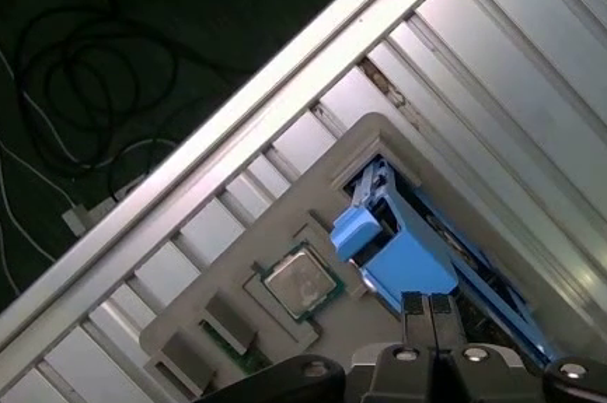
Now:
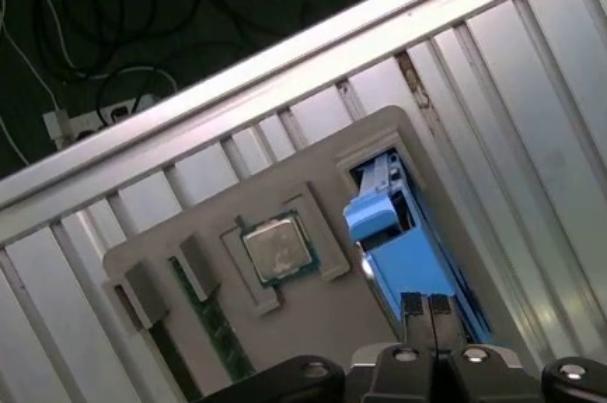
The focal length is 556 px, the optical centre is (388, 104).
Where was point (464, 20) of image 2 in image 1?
[413, 10]
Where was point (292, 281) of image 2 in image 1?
[324, 310]
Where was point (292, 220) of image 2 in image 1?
[305, 251]
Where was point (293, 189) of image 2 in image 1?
[298, 221]
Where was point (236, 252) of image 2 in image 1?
[262, 298]
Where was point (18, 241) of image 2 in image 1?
[55, 348]
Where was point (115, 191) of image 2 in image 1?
[132, 273]
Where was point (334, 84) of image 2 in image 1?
[308, 109]
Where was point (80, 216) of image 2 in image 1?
[106, 306]
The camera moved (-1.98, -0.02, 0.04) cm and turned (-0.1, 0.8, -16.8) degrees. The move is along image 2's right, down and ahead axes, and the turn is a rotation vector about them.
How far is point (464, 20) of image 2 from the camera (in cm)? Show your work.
In image 1: (413, 10)
Lens distortion: small
Without the rotation = (413, 10) rotated by (0.1, -0.8, 16.8) degrees = (432, 19)
Parallax in x = 432 - 464 = -32 px
Pixels from centre = 432 - 388 = 44 px
Depth = (focal length * move right - pixels from centre * move ahead) / parallax = (556 * (-1.98) - 44 * 0.04) / (-32) = (-1100.88 - 1.76) / (-32) = -1102.64 / (-32) = 34.5 cm
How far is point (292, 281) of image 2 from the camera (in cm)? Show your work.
In image 1: (324, 310)
Lens distortion: small
Without the rotation = (324, 310) rotated by (0.1, -0.8, 16.8) degrees = (259, 281)
Parallax in x = 259 - 292 = -33 px
Pixels from centre = 259 - 388 = -129 px
Depth = (focal length * move right - pixels from centre * move ahead) / parallax = (556 * (-1.98) - (-129) * 0.04) / (-33) = (-1100.88 - (-5.16)) / (-33) = -1095.72 / (-33) = 33.2 cm
